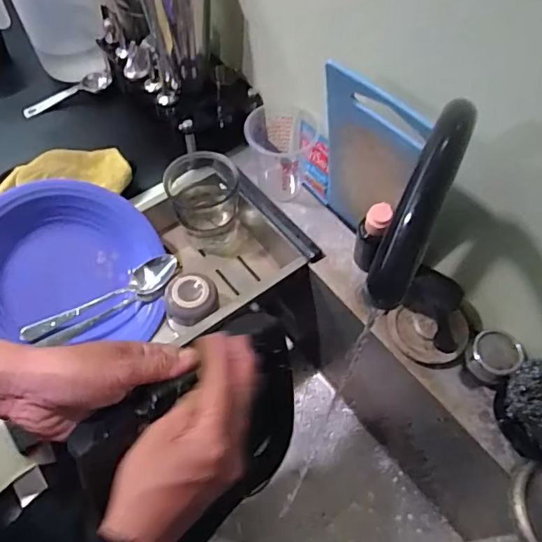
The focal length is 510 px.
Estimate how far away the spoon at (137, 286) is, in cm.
57.9
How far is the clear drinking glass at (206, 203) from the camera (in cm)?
65.3
